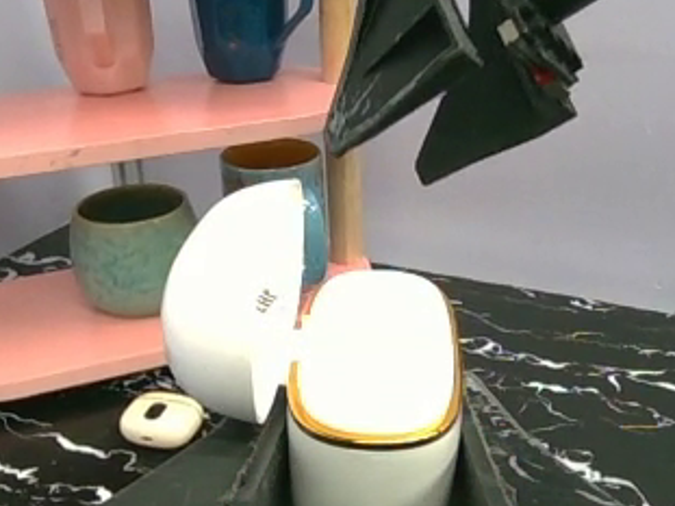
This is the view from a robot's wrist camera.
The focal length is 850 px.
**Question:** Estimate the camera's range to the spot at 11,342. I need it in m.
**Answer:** 0.672 m from the camera.

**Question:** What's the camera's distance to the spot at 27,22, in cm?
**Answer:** Approximately 86.9 cm.

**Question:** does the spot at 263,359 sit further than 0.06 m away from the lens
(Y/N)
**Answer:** Y

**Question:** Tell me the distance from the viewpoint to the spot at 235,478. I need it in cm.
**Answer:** 9.3 cm.

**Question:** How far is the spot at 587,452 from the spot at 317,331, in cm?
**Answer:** roughly 49.4 cm

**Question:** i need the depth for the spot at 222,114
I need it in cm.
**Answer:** It's roughly 64.3 cm from the lens.

